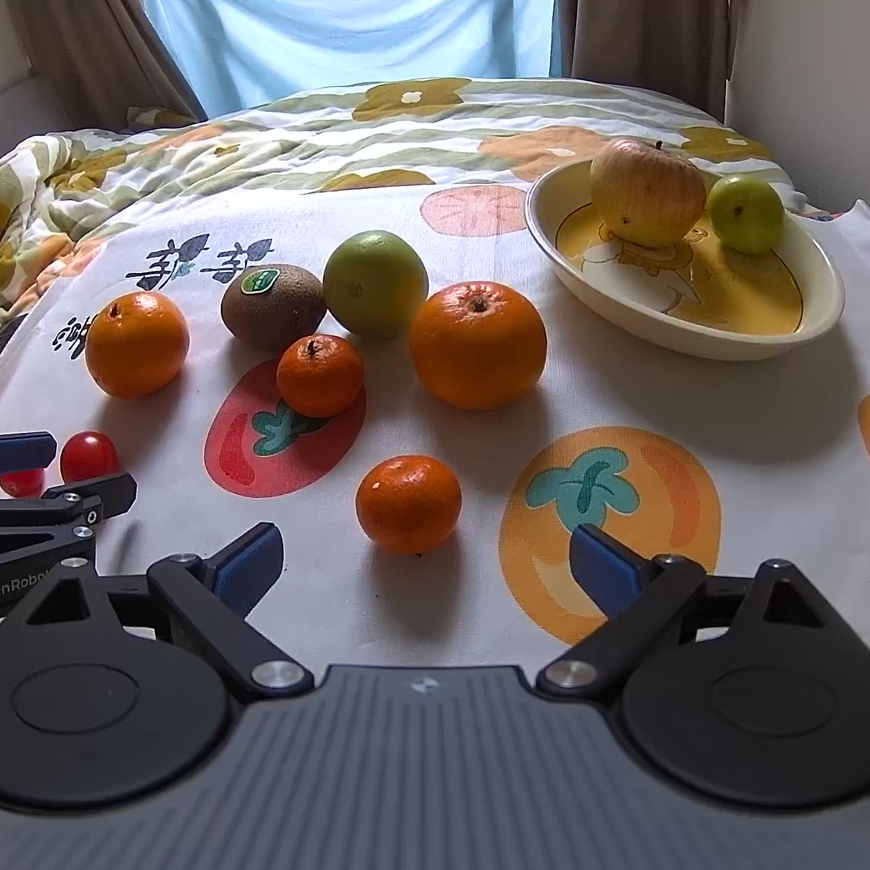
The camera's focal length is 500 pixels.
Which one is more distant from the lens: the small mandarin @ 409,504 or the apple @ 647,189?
apple
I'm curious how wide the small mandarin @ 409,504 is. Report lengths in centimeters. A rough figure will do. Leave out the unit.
4
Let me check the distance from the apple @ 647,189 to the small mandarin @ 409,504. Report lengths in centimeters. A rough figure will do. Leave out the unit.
21
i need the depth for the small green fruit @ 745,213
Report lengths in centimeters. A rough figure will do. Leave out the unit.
24
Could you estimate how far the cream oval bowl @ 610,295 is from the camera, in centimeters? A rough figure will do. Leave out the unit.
21
